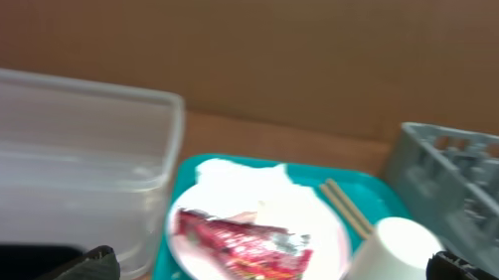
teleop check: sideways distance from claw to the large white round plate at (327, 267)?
53 millimeters right.

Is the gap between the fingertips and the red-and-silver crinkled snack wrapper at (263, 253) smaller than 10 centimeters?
No.

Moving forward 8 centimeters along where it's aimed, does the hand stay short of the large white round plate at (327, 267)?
Yes.

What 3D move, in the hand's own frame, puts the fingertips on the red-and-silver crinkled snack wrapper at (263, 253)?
10 millimeters left, 141 millimeters down and 150 millimeters forward.

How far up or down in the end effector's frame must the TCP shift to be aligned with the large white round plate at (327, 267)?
176 millimeters down.

